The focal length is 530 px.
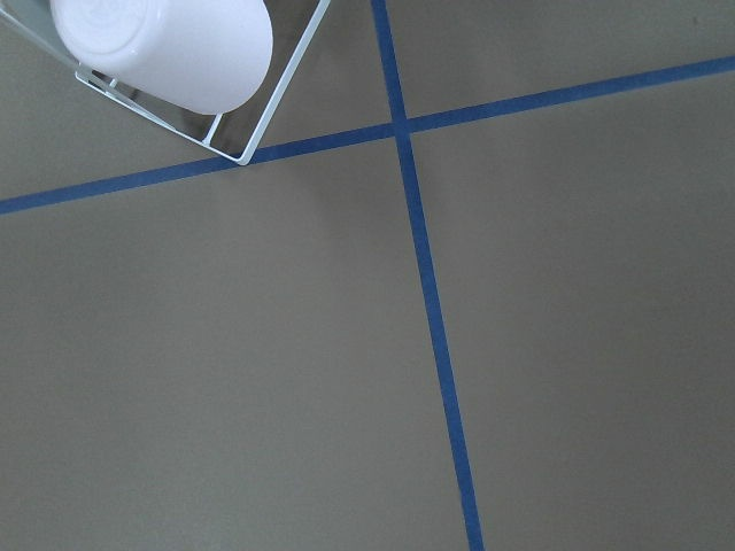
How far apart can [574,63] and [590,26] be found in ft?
0.09

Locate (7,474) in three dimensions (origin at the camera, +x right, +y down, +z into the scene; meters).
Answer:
(-0.265, 0.144, 0.390)

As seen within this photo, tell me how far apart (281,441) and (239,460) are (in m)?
0.03

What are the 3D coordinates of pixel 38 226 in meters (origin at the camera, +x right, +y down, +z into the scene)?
(-0.239, -0.038, 0.387)

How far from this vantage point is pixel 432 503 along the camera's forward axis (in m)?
0.37

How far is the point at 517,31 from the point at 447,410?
26.3 cm

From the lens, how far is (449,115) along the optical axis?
366 mm

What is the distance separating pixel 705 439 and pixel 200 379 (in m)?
0.35

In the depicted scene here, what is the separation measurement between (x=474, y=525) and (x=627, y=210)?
238mm

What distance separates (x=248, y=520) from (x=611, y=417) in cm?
26.2

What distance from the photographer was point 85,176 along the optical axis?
0.38 metres

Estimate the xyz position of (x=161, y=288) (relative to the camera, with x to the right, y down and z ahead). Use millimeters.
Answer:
(-147, 7, 381)

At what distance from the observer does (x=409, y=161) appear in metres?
0.37

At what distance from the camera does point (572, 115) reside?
361 mm

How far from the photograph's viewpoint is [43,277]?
0.39 meters

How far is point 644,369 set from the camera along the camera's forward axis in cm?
35.9

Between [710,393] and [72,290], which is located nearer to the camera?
[710,393]

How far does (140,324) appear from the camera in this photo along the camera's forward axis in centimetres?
38.2

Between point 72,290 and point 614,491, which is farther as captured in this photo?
point 72,290

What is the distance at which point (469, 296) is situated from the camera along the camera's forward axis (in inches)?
14.45
